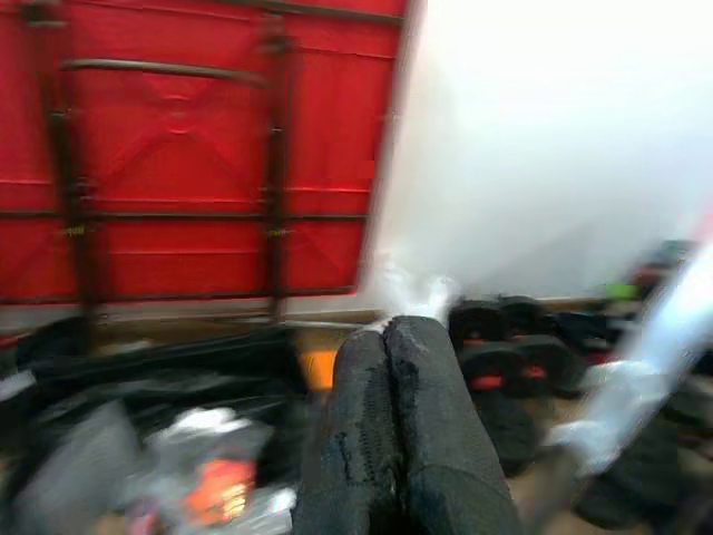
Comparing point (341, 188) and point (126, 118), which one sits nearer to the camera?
point (126, 118)

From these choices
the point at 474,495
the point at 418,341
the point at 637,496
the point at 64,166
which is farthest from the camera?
the point at 637,496

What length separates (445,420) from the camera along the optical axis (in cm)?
6.7

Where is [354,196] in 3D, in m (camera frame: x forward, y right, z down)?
(1.040, -0.019, -0.156)

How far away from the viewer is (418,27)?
93.8cm

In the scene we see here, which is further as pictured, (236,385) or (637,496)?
(637,496)

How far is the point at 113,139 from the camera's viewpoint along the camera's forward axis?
837 millimetres

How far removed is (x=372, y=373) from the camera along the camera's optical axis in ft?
0.252

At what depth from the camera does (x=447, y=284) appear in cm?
113.7

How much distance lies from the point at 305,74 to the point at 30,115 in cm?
49.3

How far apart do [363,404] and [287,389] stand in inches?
31.41

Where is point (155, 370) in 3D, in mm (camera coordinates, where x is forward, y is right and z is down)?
(792, -366, 187)

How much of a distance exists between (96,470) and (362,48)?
858 millimetres

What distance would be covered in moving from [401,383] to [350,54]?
90.4 centimetres

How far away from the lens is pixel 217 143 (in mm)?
884

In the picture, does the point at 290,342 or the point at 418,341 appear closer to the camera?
the point at 418,341

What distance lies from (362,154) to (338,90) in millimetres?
146

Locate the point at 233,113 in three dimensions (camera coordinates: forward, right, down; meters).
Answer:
(0.864, -0.248, -0.290)

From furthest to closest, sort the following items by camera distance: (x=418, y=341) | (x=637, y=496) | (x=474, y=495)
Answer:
1. (x=637, y=496)
2. (x=418, y=341)
3. (x=474, y=495)

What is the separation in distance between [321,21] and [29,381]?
80.7 cm

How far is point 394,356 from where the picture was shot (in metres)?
0.081

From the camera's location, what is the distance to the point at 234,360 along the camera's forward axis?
842 mm

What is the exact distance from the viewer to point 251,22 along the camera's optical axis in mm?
798
